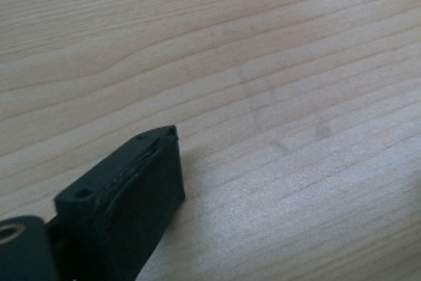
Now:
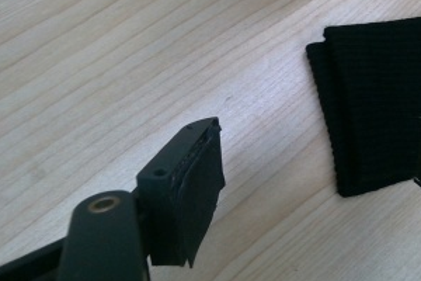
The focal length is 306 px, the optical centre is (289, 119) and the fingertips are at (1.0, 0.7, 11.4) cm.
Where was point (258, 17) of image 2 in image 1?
out of view
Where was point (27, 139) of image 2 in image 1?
[315, 92]
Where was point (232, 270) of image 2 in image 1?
out of view
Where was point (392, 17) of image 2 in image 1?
out of view
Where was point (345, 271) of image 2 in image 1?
out of view
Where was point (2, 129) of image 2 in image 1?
[291, 75]
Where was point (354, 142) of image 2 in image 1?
out of view
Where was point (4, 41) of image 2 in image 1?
out of view
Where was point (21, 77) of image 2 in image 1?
[317, 33]
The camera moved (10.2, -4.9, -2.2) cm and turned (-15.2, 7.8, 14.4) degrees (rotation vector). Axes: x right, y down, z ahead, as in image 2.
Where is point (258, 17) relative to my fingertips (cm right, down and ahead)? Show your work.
Match in image 1: out of view, so can't triangulate
Depth by eye ≈ 15.3 cm
Right of the camera = (x - centre x) · depth / focal length = (258 - 289) · 15.3 / 306 = -1.6 cm
Down from the camera = (y - centre y) · depth / focal length = (17 - 119) · 15.3 / 306 = -5.1 cm
Offset = (right, down, depth) - fingertips = (-1.6, -5.1, 15.3) - (1.0, 0.7, 11.4) = (-2.6, -5.8, 3.9) cm
Between the fingers? no
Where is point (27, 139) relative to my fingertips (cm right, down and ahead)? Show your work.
Match in image 1: (315, 92)
Lens distortion: small
Corrected for the turn = (315, 92) rotated by (15.2, -7.8, -14.4) degrees = (255, 6)
Parallax in x = 255 - 27 = 228 px
Pixels from centre = 255 - 289 = -34 px
Depth = (focal length · move right - pixels from centre · move ahead) / parallax = (306 · 10.2 - (-34) · (-2.2)) / 228 = (3121.2 - 74.8) / 228 = 3046.4 / 228 = 13.4 cm
Right of the camera = (x - centre x) · depth / focal length = (27 - 289) · 13.4 / 306 = -11.5 cm
Down from the camera = (y - centre y) · depth / focal length = (139 - 119) · 13.4 / 306 = 0.9 cm
Offset = (right, down, depth) - fingertips = (-11.5, 0.9, 13.4) - (1.0, 0.7, 11.4) = (-12.5, 0.2, 2.0) cm
Between the fingers? no
